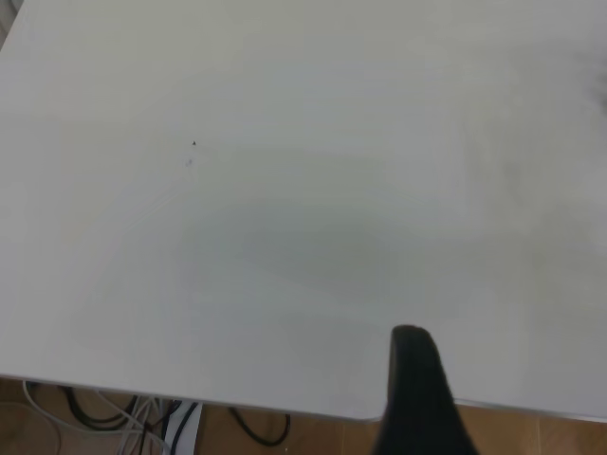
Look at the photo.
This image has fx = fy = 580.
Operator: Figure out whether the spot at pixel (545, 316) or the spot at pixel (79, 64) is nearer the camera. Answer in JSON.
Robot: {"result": "spot at pixel (545, 316)"}
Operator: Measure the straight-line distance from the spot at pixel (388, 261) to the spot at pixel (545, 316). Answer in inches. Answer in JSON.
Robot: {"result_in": 5.5}
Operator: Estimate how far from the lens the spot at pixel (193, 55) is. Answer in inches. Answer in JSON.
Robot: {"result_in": 23.8}
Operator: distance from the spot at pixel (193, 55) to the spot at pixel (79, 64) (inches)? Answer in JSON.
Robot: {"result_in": 4.5}
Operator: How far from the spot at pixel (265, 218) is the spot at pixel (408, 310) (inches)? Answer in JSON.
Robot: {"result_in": 6.0}
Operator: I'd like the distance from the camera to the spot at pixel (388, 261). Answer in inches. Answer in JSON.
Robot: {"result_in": 20.3}
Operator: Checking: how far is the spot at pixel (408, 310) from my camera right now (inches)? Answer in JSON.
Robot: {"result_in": 19.6}
